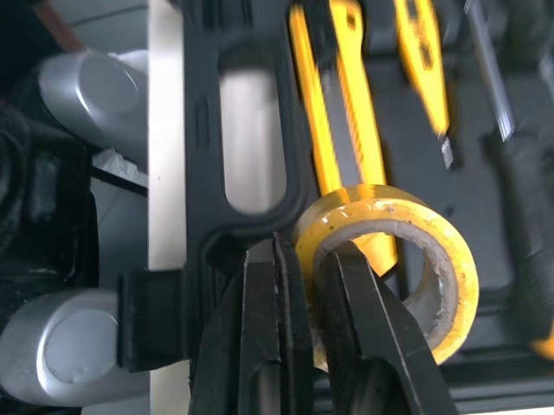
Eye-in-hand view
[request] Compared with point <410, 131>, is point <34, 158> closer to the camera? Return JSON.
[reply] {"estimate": false}
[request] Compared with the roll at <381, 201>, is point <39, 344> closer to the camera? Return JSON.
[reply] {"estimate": false}
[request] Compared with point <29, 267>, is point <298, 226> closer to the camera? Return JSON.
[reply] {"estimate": true}
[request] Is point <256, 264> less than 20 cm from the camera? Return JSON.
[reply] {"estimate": true}
